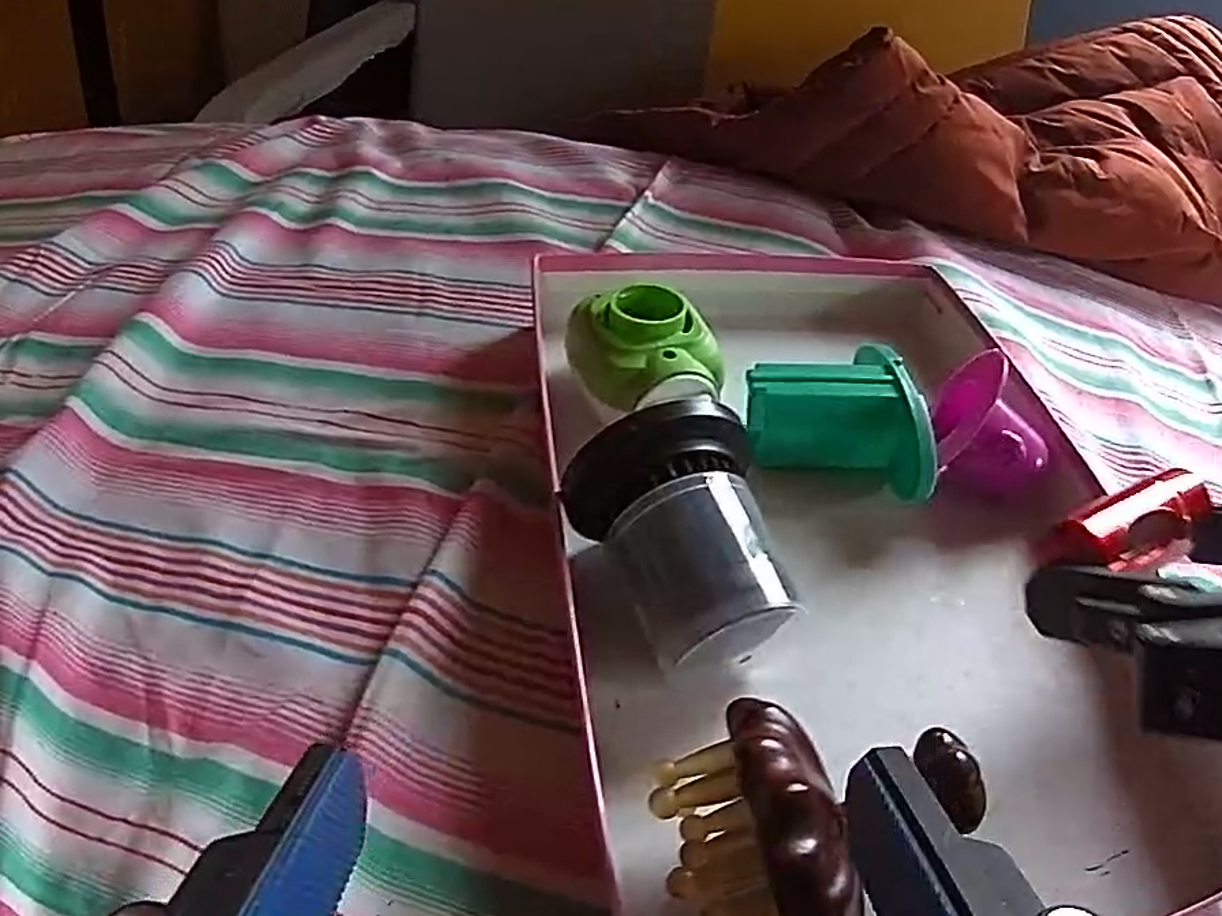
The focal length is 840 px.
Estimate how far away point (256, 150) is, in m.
0.475
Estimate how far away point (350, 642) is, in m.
0.241
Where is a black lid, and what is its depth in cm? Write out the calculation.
Position in the image: (680, 437)
Opposite edges: (563, 499), (737, 420)
Size in pixels = sqrt((737 - 563)**2 + (499 - 420)**2) = 191 px
Actual size ~ 5.3 cm
Distance = focal length * actual size / size in pixels = 840 * 5.3 / 191 = 23.3 cm
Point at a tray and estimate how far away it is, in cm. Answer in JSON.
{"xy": [916, 635], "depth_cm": 24.8}
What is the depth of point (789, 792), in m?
0.147
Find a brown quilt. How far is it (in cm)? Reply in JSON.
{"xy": [1121, 148], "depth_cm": 46.5}
